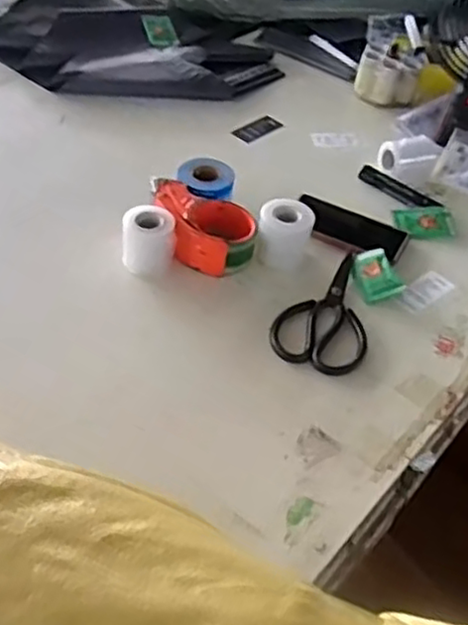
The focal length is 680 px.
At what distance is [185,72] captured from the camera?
3.934 feet

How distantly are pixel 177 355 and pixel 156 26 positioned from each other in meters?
0.780

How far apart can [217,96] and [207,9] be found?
1.080 ft

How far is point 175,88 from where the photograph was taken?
118.2cm

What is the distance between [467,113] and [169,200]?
0.548 m

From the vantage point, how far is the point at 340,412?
2.465 ft

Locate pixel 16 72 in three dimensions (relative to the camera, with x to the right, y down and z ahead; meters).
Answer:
(-0.376, -0.413, 1.178)

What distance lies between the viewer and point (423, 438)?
2.373 feet

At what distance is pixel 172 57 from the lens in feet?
4.105

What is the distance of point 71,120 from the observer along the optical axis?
1105mm

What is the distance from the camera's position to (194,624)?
38.9cm

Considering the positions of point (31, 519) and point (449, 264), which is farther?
point (449, 264)

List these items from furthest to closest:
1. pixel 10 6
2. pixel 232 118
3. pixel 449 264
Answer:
1. pixel 10 6
2. pixel 232 118
3. pixel 449 264

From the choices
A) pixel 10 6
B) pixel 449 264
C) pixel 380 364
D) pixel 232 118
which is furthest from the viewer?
pixel 10 6

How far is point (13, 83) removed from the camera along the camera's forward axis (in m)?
1.155

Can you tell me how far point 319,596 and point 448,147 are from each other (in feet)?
2.813

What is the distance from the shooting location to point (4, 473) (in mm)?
448

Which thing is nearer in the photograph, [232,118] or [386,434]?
[386,434]

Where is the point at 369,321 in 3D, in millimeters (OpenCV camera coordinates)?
(165, 12, 837)

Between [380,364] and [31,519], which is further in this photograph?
[380,364]

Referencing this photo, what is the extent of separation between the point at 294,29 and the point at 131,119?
0.499 metres

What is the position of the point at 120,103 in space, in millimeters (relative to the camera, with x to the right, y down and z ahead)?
(-192, -351, 1156)

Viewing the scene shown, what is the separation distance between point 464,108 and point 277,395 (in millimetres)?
631
